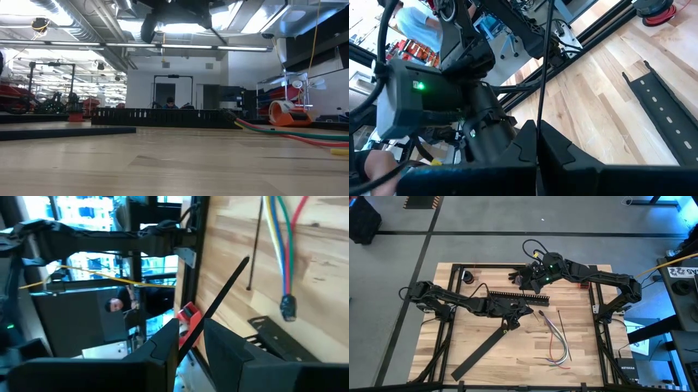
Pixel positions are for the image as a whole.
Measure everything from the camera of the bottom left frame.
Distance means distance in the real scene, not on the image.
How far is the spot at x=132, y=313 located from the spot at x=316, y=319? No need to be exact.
That's roughly 259cm.
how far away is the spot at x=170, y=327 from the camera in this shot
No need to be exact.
The spot at x=170, y=327 sits about 9cm away.
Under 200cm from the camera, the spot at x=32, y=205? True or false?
False.
